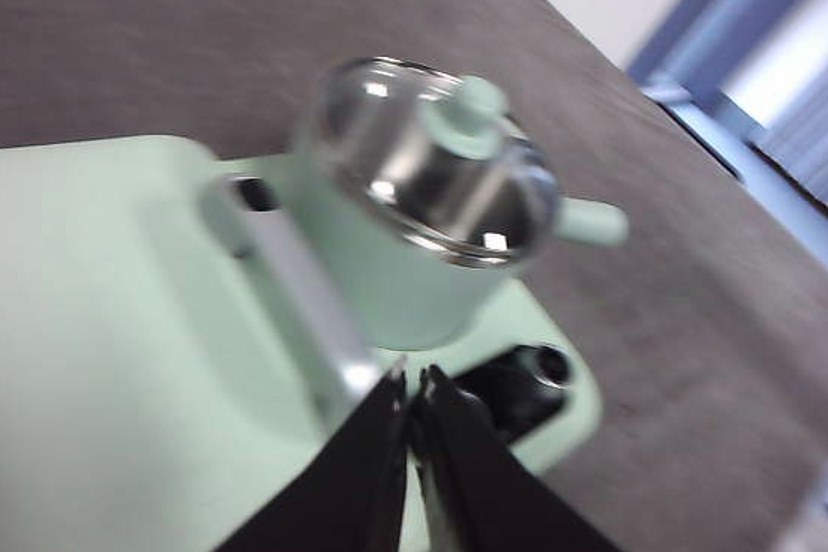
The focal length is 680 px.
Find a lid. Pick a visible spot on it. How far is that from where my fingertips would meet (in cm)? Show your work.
Where the fingertips would meet: at (418, 389), depth ~ 12.3 cm
Lid: at (420, 143), depth ~ 36.3 cm
Ahead = object depth - fingertip depth = 36.3 - 12.3 = 24.0 cm
Right of the fingertips ~ 0.3 cm
Down from the fingertips ~ -7.4 cm
Straight-line distance = sqrt(ahead**2 + right**2 + down**2) = sqrt(24.0**2 + 0.3**2 + (-7.4)**2) = 25.1 cm
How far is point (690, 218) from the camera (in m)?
0.79
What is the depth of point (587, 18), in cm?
139.1
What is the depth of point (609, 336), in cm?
57.9
